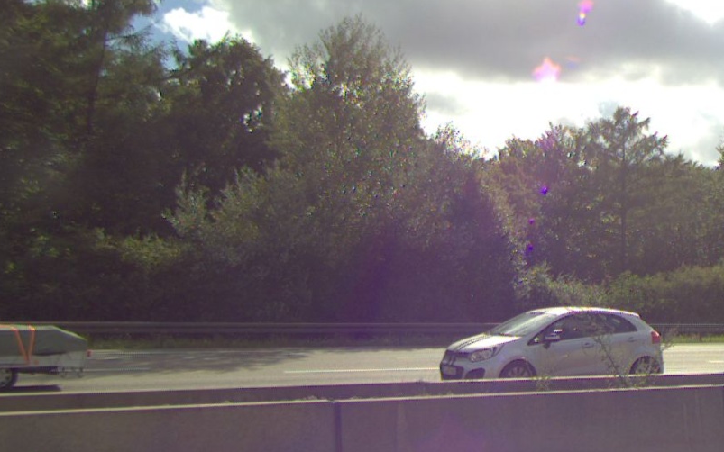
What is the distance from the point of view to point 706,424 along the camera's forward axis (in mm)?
7151

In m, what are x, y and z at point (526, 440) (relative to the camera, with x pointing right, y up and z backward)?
(1.23, -1.55, -6.51)

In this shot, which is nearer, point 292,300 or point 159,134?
point 292,300

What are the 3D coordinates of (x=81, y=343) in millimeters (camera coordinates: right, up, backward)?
(-4485, -1875, -15369)

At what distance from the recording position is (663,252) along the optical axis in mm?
70577

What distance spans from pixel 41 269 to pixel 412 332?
12759mm

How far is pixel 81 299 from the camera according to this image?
32367 millimetres

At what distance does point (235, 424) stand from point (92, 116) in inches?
1526

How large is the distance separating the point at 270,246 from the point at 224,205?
11.8 feet

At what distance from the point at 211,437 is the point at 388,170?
108 feet

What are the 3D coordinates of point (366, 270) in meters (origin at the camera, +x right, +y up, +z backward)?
(0.26, -1.77, -36.58)

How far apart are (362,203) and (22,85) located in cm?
1641

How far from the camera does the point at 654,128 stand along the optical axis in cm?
6390

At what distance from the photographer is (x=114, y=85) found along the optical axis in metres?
46.6

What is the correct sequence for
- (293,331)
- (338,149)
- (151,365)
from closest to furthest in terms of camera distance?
(151,365)
(293,331)
(338,149)

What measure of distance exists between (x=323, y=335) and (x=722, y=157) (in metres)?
48.8

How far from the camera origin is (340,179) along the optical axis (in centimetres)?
3675

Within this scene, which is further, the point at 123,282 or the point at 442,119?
the point at 442,119

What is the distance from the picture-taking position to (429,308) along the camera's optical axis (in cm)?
3783

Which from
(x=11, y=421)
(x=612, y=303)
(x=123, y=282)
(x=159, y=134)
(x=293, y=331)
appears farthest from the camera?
(x=159, y=134)

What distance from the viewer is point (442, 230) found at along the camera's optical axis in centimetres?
3642

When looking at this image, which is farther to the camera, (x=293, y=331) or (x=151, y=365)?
(x=293, y=331)

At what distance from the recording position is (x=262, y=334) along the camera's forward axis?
30372mm
